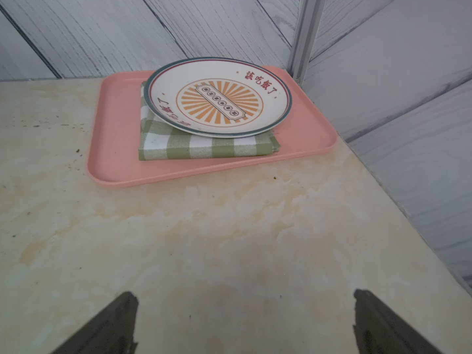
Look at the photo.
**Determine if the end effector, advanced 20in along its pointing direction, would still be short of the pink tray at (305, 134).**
no

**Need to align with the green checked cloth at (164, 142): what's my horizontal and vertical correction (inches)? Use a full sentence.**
You point straight at the green checked cloth at (164, 142) after moving 3.6in to the left and 0.1in up.

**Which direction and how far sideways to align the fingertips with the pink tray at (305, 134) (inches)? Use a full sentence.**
The side offset from the fingertips to the pink tray at (305, 134) works out to 3.1in to the right.

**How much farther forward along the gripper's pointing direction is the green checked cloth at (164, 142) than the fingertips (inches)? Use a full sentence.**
The along-axis distance from the fingertips to the green checked cloth at (164, 142) works out to 6.4in.

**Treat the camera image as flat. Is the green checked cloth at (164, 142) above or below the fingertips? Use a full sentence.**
In the camera image, the green checked cloth at (164, 142) is above the fingertips.

